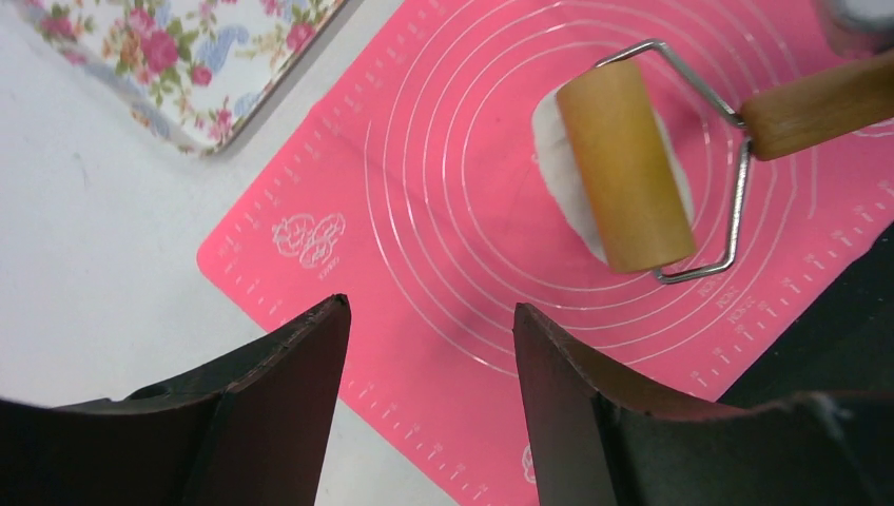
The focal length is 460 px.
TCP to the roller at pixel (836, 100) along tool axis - 7.1 cm.
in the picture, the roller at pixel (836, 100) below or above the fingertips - Above.
